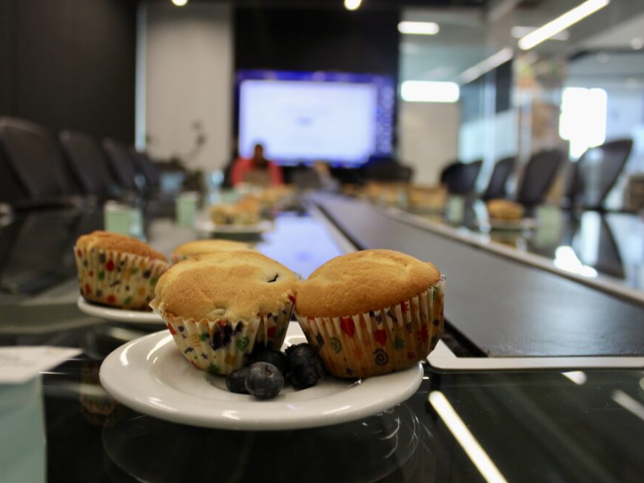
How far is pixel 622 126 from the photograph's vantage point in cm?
1433

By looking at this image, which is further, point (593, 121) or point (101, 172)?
point (593, 121)

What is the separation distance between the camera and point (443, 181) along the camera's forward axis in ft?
28.8

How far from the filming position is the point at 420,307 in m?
0.52

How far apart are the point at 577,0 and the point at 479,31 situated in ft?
7.52

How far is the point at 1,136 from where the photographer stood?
348 cm

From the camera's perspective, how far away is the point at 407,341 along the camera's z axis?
501mm

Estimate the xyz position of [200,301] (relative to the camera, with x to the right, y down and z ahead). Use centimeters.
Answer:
(-10, 5, 52)

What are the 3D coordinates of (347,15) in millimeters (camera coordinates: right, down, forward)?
(404, -3634, 9793)

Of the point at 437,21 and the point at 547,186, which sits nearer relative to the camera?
the point at 547,186

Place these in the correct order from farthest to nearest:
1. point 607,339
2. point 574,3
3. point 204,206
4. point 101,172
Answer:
point 574,3 → point 101,172 → point 204,206 → point 607,339

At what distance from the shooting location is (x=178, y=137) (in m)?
10.1

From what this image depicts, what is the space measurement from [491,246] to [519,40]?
10057mm

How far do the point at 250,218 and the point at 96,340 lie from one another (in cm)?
129

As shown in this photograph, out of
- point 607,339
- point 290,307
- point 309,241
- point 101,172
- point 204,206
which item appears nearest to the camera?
point 290,307

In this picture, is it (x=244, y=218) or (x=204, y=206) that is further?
(x=204, y=206)

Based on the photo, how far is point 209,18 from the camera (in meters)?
9.85

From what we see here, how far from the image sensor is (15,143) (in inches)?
141

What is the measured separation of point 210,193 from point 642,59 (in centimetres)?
944

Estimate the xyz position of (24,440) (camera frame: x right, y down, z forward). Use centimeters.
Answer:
(-15, 10, 30)

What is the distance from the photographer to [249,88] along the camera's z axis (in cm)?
982

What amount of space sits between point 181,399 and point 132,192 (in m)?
5.62

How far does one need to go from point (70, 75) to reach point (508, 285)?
7596 mm
